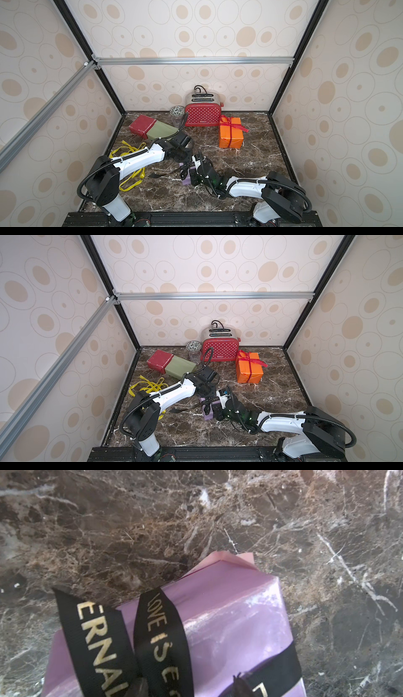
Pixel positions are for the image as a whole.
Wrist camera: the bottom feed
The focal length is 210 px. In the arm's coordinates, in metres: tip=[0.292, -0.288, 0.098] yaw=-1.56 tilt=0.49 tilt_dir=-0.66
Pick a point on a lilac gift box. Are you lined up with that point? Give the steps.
Lilac gift box: pixel (231, 613)
Going straight down, the gripper lands at: (189, 690)
Offset right in the image ≈ 0.024 m
Offset up in the image ≈ 0.030 m
Image right, in the arm's axes = (cos(yaw), sin(yaw)) = (cos(-1.56), sin(-1.56)) = (0.011, -1.000)
Image up, in the arm's axes = (-sin(yaw), cos(yaw)) = (1.000, 0.011)
Move = offset right × image right + offset up × image up = 0.024 × (0.011, -1.000) + 0.030 × (1.000, 0.011) = (0.030, -0.024) m
Goal = tip + move = (0.292, -0.288) + (0.030, -0.024) = (0.322, -0.312) m
Distance to move = √(0.030² + (-0.024)²) = 0.038 m
Lined up (within 0.02 m)? 0.038 ≥ 0.02, so no
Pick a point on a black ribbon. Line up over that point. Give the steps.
Black ribbon: pixel (161, 632)
Going straight down, the gripper lands at: (189, 690)
Offset right in the image ≈ -0.012 m
Offset up in the image ≈ 0.025 m
Image right, in the arm's axes = (cos(yaw), sin(yaw)) = (cos(-1.56), sin(-1.56)) = (0.011, -1.000)
Image up, in the arm's axes = (-sin(yaw), cos(yaw)) = (1.000, 0.011)
Move = offset right × image right + offset up × image up = -0.012 × (0.011, -1.000) + 0.025 × (1.000, 0.011) = (0.025, 0.012) m
Goal = tip + move = (0.292, -0.288) + (0.025, 0.012) = (0.317, -0.276) m
Distance to move = √(0.025² + 0.012²) = 0.028 m
Lined up before moving (within 0.02 m)? 0.028 ≥ 0.02, so no
